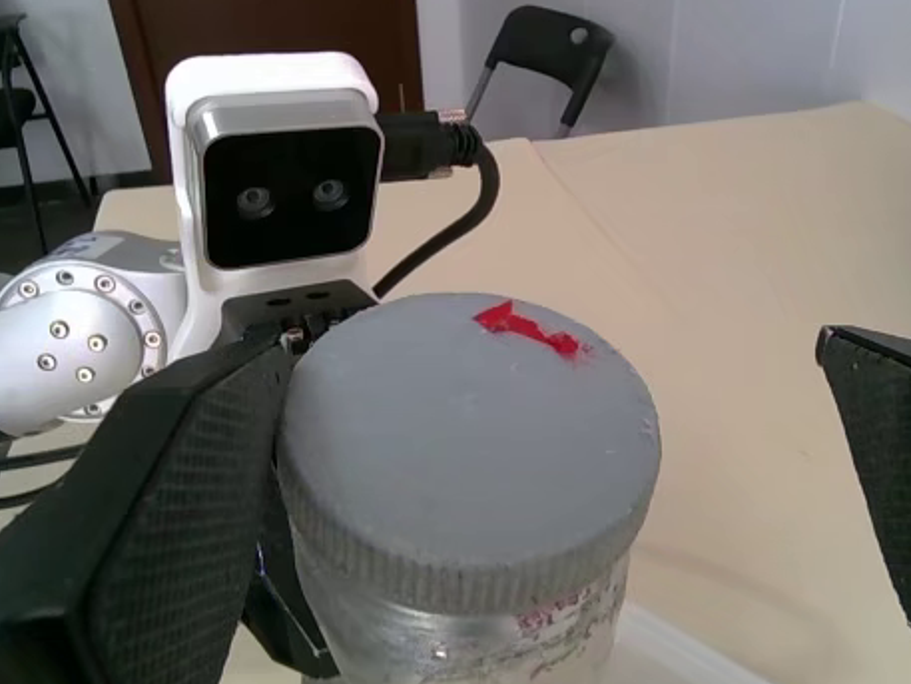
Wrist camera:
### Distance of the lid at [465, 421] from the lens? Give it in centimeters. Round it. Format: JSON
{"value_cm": 10}

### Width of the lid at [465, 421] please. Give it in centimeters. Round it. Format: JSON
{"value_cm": 5}

